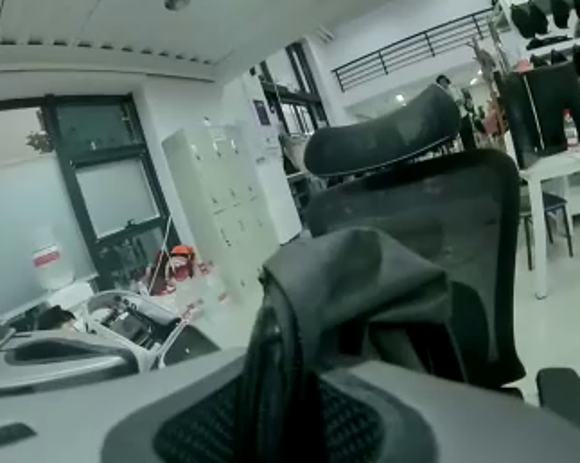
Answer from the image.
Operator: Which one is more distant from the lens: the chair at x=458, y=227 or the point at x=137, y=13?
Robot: the point at x=137, y=13
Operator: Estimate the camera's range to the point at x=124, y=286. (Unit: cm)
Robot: 235.7 cm
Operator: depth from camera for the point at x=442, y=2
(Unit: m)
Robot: 4.816 m
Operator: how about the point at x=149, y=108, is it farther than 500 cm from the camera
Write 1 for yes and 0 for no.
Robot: 0
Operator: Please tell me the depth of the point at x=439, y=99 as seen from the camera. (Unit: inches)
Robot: 17.7 in
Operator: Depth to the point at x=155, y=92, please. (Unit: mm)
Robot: 2548 mm
